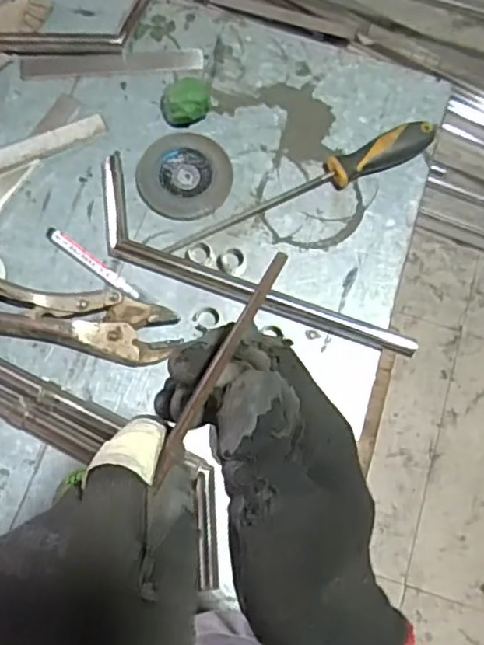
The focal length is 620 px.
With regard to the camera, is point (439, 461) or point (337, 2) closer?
point (439, 461)

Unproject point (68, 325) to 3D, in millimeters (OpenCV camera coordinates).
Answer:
(-160, 3, 569)

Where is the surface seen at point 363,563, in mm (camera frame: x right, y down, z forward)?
(52, 105, 269)

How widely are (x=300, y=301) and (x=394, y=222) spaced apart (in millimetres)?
131

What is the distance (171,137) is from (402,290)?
3.465 feet

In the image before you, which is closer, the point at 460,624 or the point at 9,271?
the point at 9,271

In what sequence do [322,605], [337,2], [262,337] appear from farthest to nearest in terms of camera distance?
[337,2] → [262,337] → [322,605]

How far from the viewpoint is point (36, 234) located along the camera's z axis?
0.619 m

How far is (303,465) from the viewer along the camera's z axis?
269 mm

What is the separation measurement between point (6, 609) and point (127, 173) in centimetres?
48.1

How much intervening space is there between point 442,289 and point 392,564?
68.2 cm

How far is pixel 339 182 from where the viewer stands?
63.8 cm

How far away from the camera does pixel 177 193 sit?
63.4 centimetres

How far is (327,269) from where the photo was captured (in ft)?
2.044

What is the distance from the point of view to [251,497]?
254mm

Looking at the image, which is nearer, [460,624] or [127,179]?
[127,179]

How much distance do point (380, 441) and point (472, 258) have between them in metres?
0.549

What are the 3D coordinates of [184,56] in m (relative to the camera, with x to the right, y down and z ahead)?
(-0.063, -0.292, 0.686)

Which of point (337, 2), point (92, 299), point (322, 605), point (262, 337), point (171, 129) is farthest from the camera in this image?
point (337, 2)

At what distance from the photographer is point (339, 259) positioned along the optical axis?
627 mm

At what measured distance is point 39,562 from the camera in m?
0.226

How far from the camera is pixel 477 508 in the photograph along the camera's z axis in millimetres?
1430

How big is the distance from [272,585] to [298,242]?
0.423 meters
